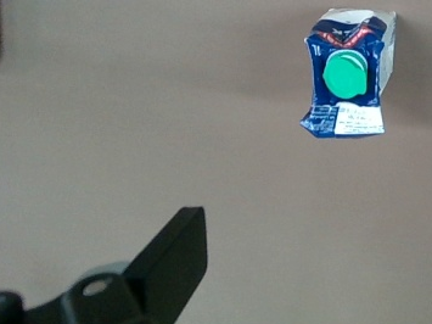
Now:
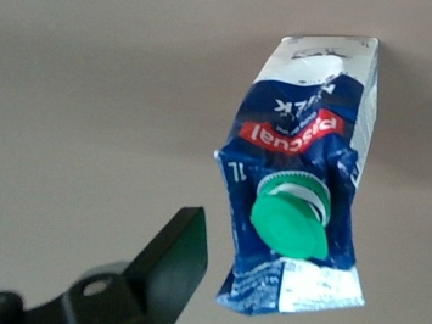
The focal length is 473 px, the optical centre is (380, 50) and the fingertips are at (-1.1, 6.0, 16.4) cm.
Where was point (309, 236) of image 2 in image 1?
[357, 80]
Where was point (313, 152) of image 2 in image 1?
[358, 44]
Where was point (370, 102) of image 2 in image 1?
[389, 55]
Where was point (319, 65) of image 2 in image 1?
[358, 14]
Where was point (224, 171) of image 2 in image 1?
[309, 48]
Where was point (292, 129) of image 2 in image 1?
[344, 40]
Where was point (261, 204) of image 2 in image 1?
[330, 64]
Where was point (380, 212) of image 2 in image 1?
[394, 145]
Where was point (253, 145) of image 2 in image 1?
[324, 39]
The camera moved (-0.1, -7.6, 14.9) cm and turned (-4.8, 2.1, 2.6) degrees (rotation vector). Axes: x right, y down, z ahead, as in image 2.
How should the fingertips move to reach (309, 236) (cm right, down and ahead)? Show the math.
In image 1: (357, 80)
Lens distortion: small
Corrected for the turn = (357, 80) rotated by (4.8, -2.1, -2.6) degrees = (340, 42)
Disparity in y = 42 − 236 = -194 px
Pixels from centre = 42 − 50 = -8 px
Depth = (focal length × move down − pixels from centre × move ahead) / disparity = (473 × (-7.6) − (-8) × 14.9) / (-194) = (-3594.8 − (-119.2)) / (-194) = -3475.6 / (-194) = 17.9 cm
Right of the camera = (x − centre x) × depth / focal length = (309 − 380) × 17.9 / 473 = -2.7 cm
Down from the camera = (y − centre y) × depth / focal length = (236 − 50) × 17.9 / 473 = 7.0 cm
From the fingertips = (right, down, depth) − fingertips = (-2.7, 7.0, 17.9) − (-1.1, 6.0, 16.4) = (-1.6, 1.0, 1.5) cm
Would closing now pinch that exact spot? maybe
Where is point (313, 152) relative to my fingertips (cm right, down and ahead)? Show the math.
In image 1: (358, 44)
Lens distortion: small
Corrected for the turn = (358, 44) rotated by (4.8, -2.1, -2.6) degrees = (339, 6)
Disparity in y = 6 − 152 = -146 px
Pixels from centre = 6 − 50 = -44 px
Depth = (focal length × move down − pixels from centre × move ahead) / disparity = (473 × (-7.6) − (-44) × 14.9) / (-146) = (-3594.8 − (-655.6)) / (-146) = -2939.2 / (-146) = 20.1 cm
Right of the camera = (x − centre x) × depth / focal length = (313 − 380) × 20.1 / 473 = -2.8 cm
Down from the camera = (y − centre y) × depth / focal length = (152 − 50) × 20.1 / 473 = 4.3 cm
From the fingertips = (right, down, depth) − fingertips = (-2.8, 4.3, 20.1) − (-1.1, 6.0, 16.4) = (-1.7, -1.7, 3.7) cm
Would closing now pinch that exact spot? no
